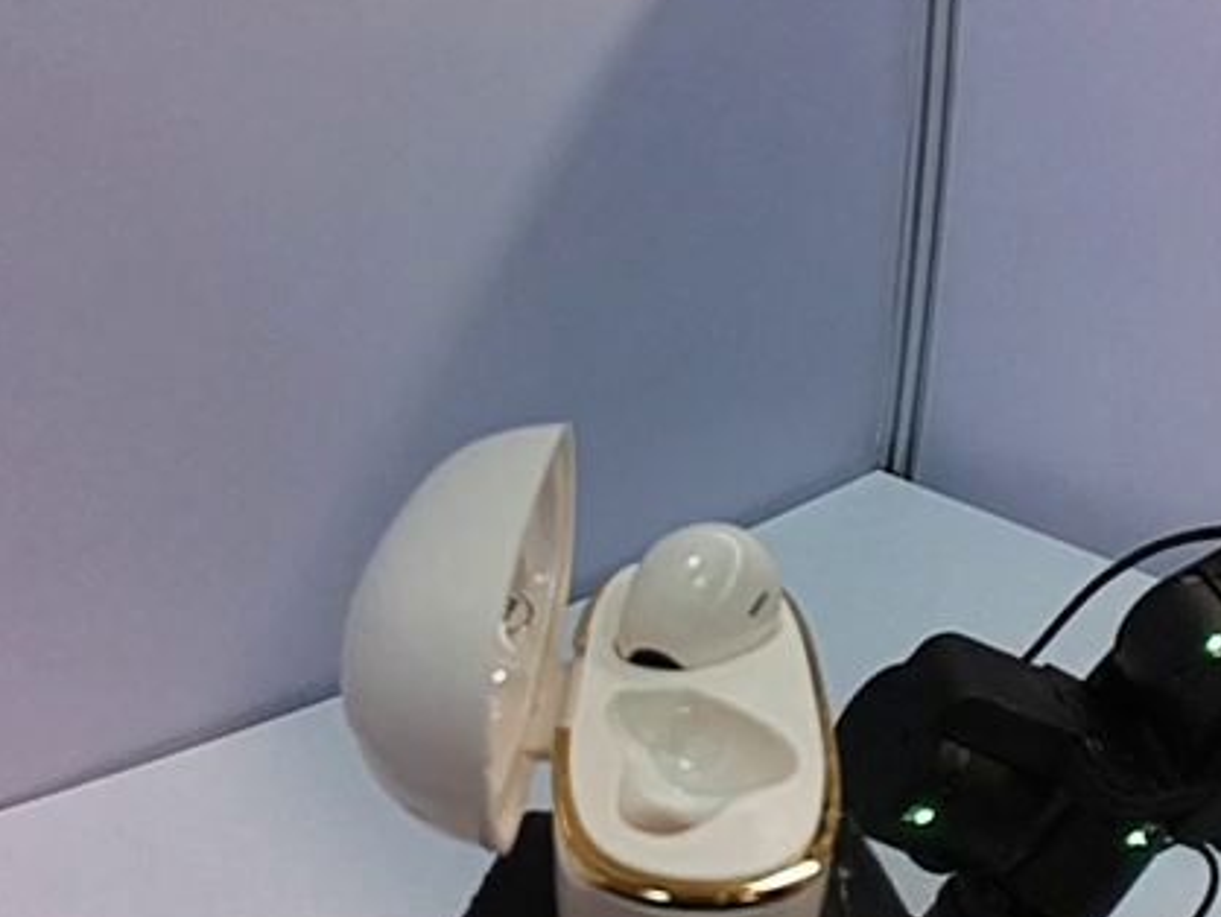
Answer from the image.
The distance of the white earbud at pixel 705,588 from the charging case at pixel 693,775 is about 19 mm.
The span of the white earbud from edge to edge is 13 mm.
